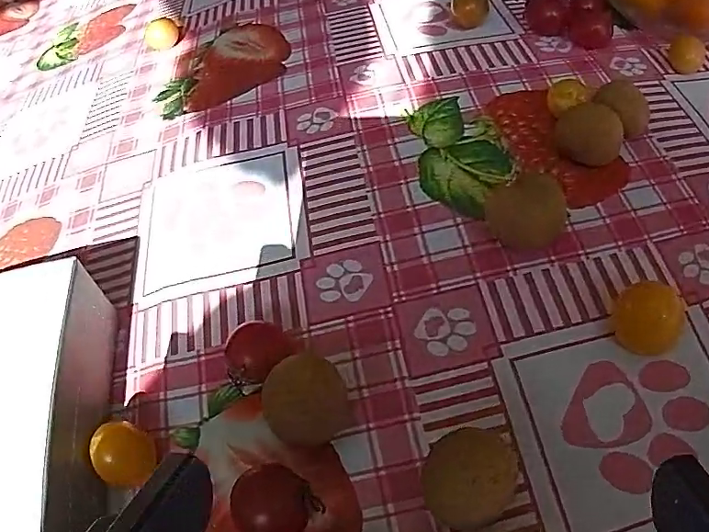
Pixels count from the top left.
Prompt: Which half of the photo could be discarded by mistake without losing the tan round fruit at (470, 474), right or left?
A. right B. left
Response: B.

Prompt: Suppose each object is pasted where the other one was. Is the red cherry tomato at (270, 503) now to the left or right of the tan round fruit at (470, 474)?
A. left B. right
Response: B.

